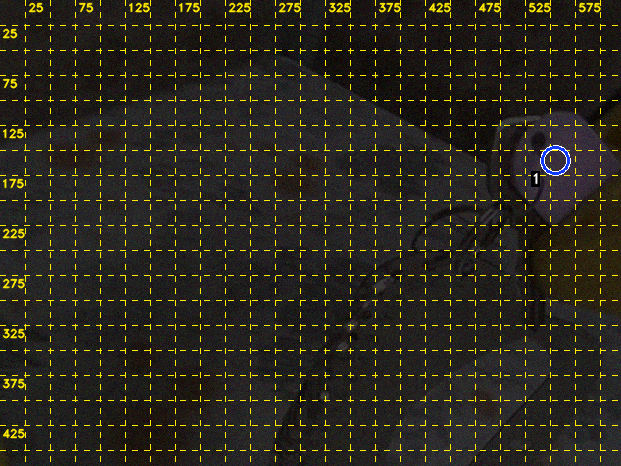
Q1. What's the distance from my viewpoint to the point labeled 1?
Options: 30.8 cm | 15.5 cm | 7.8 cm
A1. 15.5 cm

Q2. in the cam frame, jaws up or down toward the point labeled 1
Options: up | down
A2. up

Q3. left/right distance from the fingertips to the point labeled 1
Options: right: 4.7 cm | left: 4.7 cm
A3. right: 4.7 cm

